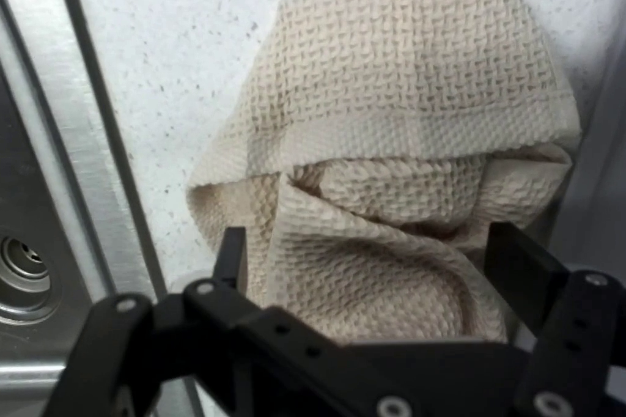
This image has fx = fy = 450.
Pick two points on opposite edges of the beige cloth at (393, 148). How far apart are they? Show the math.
Physical size ≈ 13.7 cm
Edges: (241, 91), (544, 205)
Apparent size = √((544 - 241)² + (205 - 91)²) = 324 px
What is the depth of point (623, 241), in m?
0.21
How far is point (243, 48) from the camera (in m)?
0.20
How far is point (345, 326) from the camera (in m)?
0.19
